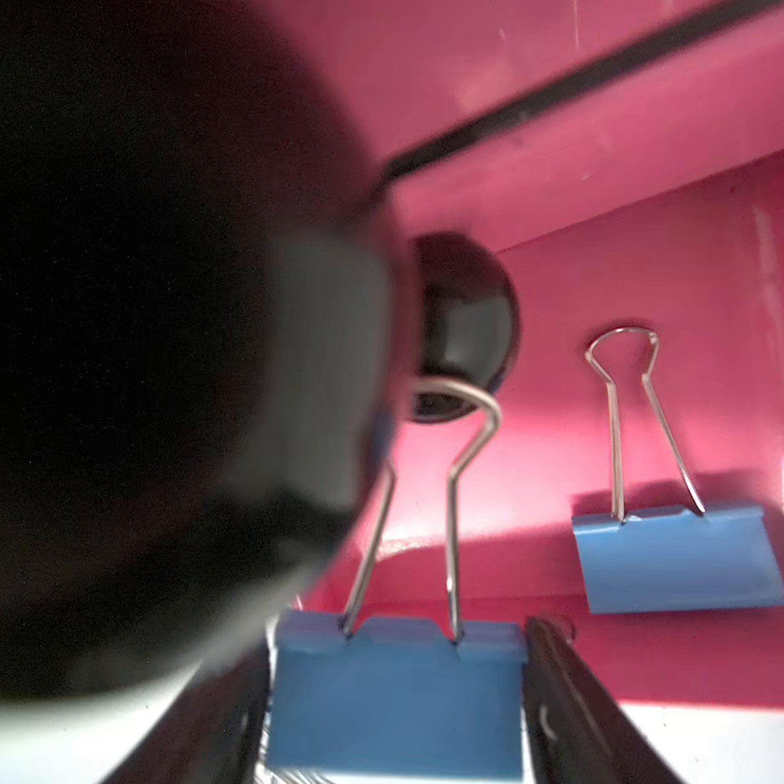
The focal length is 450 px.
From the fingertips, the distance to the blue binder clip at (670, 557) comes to 0.094 meters.
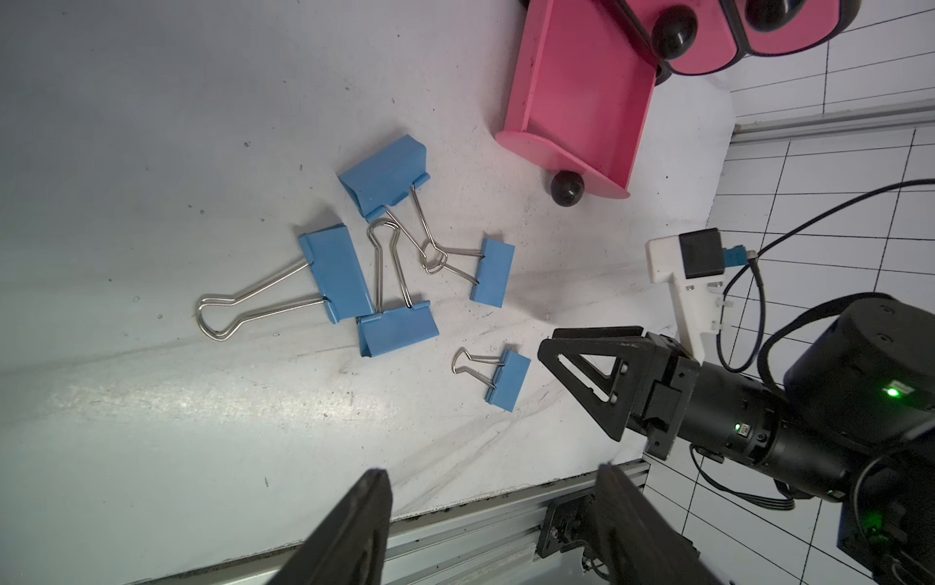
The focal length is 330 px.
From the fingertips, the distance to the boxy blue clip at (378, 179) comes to 0.158 meters.
